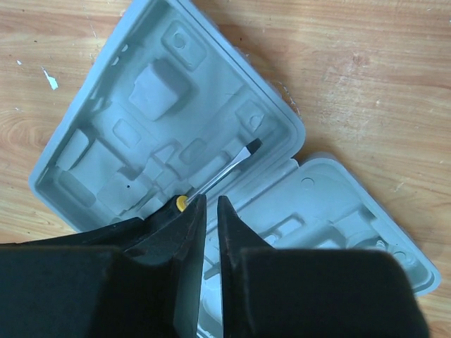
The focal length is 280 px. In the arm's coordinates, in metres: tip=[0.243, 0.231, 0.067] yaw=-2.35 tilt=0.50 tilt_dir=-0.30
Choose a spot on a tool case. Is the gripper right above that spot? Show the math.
Tool case: at (170, 102)
Going straight down, the gripper lands at: (226, 175)
Error right in the picture ~ -0.037 m
Error up in the picture ~ 0.045 m
Picture right, in the arm's axes = (cos(yaw), sin(yaw)) = (cos(-2.35), sin(-2.35)) = (-0.703, -0.711)
Picture up, in the arm's axes = (-sin(yaw), cos(yaw)) = (0.711, -0.703)
Move = error right * picture right + error up * picture up = -0.037 * (-0.703, -0.711) + 0.045 * (0.711, -0.703) = (0.058, -0.005) m
New position = tip + move = (0.243, 0.231) + (0.058, -0.005) = (0.301, 0.226) m
Length of the move = sqrt(0.058**2 + (-0.005)**2) = 0.058 m
Lined up (within 0.02 m)? 0.058 >= 0.02, so no
